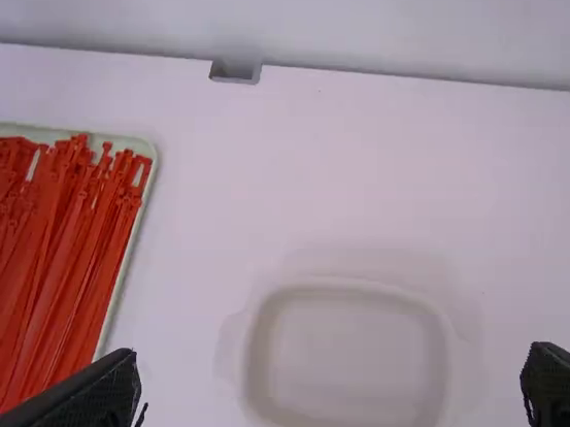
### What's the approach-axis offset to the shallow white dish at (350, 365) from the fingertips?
roughly 22.4 centimeters

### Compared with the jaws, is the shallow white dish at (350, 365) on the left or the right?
right

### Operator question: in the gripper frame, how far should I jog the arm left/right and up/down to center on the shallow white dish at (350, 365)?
1.8 centimeters to the right; 22.8 centimeters down

